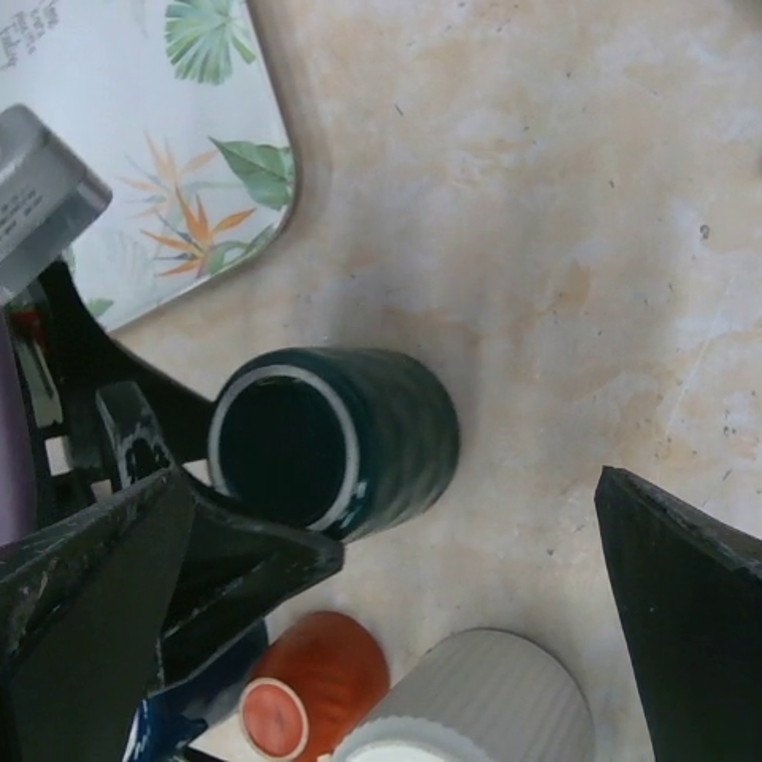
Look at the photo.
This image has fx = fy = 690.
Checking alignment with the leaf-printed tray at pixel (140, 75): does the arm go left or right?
left
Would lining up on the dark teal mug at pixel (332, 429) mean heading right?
No.
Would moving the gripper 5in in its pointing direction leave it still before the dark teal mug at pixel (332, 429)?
No.
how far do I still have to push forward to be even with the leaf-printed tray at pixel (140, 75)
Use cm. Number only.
31.7
